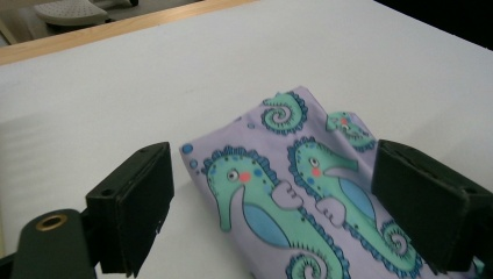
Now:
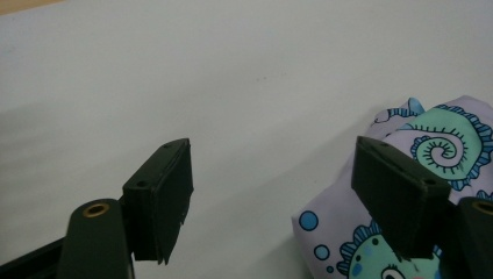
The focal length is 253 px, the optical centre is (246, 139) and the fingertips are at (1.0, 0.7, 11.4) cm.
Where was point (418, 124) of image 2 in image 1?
[268, 102]
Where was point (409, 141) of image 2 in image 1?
[262, 111]
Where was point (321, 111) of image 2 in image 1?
[226, 107]
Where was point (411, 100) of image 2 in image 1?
[277, 93]
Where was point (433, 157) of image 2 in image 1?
[273, 119]
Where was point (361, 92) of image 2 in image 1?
[255, 94]
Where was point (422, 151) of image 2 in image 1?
[268, 116]
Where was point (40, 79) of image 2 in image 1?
[36, 100]
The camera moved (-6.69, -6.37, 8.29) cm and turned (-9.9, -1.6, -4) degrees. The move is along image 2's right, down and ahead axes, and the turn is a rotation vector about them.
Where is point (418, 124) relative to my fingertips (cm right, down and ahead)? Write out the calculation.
Same point in image 1: (268, 102)
Lens distortion: small
Corrected for the turn = (268, 102) rotated by (9.9, 1.6, 4) degrees = (280, 58)
Disparity in x = 280 − 418 = -138 px
Pixels from centre = 280 − 246 = 34 px
Depth = (focal length × move right − pixels from centre × move ahead) ÷ disparity = (253 × (-6.69) − 34 × 8.29) ÷ (-138) = (-1692.57 − 281.86) ÷ (-138) = -1974.43 ÷ (-138) = 14.3 cm
Right of the camera = (x − centre x) × depth ÷ focal length = (418 − 246) × 14.3 ÷ 253 = 9.7 cm
Down from the camera = (y − centre y) × depth ÷ focal length = (124 − 139) × 14.3 ÷ 253 = -0.8 cm
From the fingertips = (right, down, depth) − fingertips = (9.7, -0.8, 14.3) − (1.0, 0.7, 11.4) = (8.7, -1.5, 2.9) cm
Between the fingers? no
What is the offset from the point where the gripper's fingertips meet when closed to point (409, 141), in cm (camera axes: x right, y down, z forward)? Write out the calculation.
Same point in image 1: (262, 111)
Lens distortion: small
Corrected for the turn = (262, 111) rotated by (9.9, 1.6, 4) degrees = (273, 67)
Disparity in x = 273 − 409 = -136 px
Pixels from centre = 273 − 246 = 27 px
Depth = (focal length × move right − pixels from centre × move ahead) ÷ disparity = (253 × (-6.69) − 27 × 8.29) ÷ (-136) = (-1692.57 − 223.83) ÷ (-136) = -1916.4 ÷ (-136) = 14.1 cm
Right of the camera = (x − centre x) × depth ÷ focal length = (409 − 246) × 14.1 ÷ 253 = 9.1 cm
Down from the camera = (y − centre y) × depth ÷ focal length = (141 − 139) × 14.1 ÷ 253 = 0.1 cm
From the fingertips = (right, down, depth) − fingertips = (9.1, 0.1, 14.1) − (1.0, 0.7, 11.4) = (8.1, -0.6, 2.7) cm
Between the fingers? no
